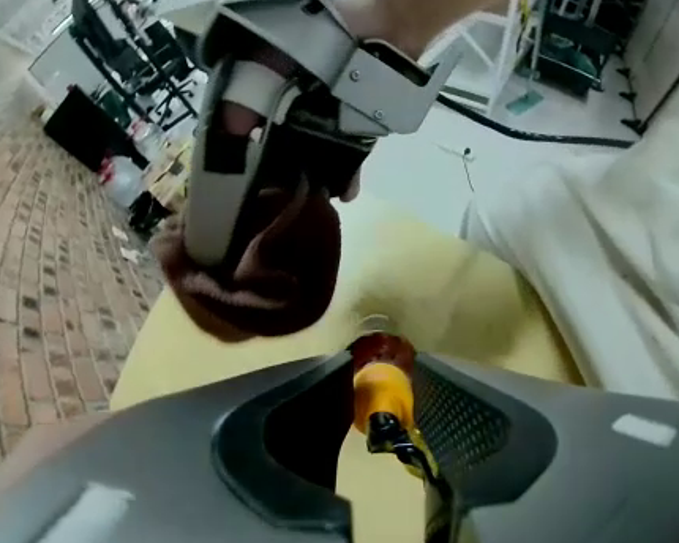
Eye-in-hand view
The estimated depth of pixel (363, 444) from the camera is 227 millimetres.
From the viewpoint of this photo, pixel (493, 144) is 1027 millimetres away.
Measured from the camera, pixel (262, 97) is 103 millimetres away.
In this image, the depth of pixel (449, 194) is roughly 1035 millimetres.
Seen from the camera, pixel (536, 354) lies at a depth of 198 millimetres.
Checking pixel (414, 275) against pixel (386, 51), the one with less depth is pixel (386, 51).
